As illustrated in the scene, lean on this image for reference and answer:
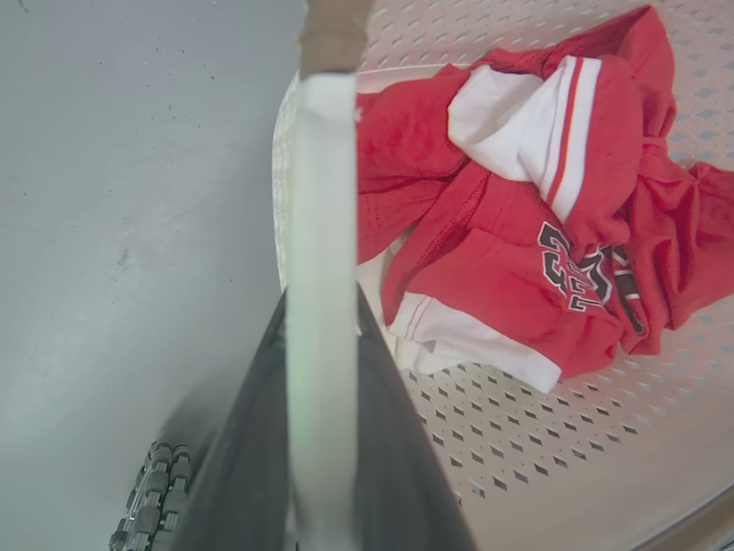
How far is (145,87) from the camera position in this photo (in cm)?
37.7

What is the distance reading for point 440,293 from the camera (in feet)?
0.77

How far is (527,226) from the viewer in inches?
8.99

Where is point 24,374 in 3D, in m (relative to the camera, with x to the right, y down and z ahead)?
(-0.384, 0.112, 0.382)

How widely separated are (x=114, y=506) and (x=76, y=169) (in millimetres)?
416

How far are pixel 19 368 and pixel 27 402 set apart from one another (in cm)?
4.2

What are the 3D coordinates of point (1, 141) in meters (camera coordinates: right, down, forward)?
(-0.384, -0.140, 0.346)

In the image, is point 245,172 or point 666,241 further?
point 245,172

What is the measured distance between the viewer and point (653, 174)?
22.4cm

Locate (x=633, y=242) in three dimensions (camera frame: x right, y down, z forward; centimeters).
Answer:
(15.8, -1.9, 23.2)

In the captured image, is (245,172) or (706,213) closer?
(706,213)

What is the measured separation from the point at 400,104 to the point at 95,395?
45.6cm

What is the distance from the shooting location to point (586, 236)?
0.728 ft

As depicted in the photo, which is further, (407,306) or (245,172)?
(245,172)

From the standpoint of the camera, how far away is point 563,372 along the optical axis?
0.785 ft

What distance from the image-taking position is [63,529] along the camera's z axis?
0.43m

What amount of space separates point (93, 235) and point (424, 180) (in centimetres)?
36.6

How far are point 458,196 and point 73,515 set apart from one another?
22.88 inches

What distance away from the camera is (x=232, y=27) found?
0.39 metres

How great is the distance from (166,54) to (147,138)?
0.306 feet

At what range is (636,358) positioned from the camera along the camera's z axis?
0.27 m
